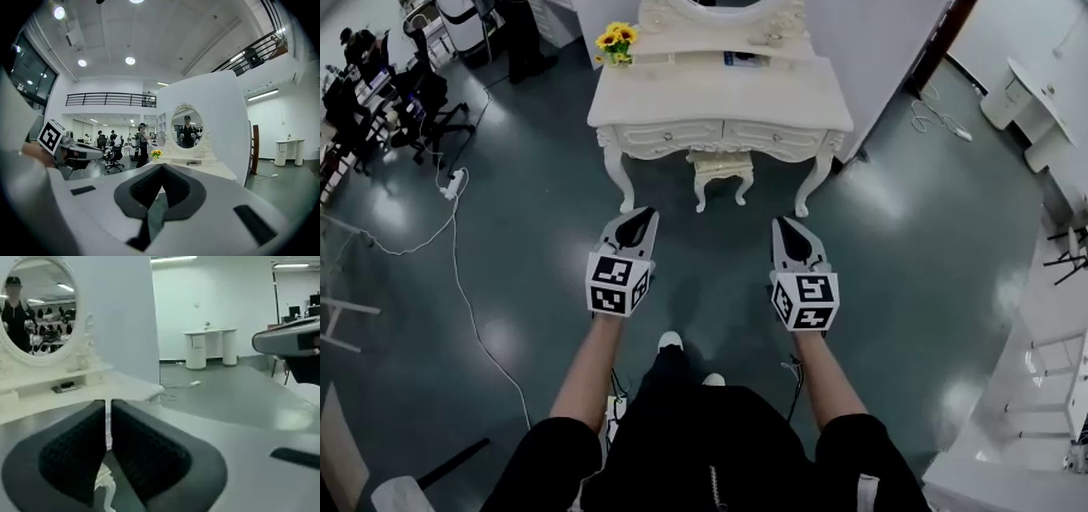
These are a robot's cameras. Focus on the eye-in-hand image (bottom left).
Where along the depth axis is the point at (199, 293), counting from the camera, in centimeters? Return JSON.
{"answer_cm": 376.9}
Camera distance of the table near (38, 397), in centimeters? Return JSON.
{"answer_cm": 80.8}
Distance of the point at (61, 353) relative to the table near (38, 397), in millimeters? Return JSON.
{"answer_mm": 282}
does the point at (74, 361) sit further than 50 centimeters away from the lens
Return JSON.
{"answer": true}
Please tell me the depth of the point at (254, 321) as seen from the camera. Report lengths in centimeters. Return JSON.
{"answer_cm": 405.8}
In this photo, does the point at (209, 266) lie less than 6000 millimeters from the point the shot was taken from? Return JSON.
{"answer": true}
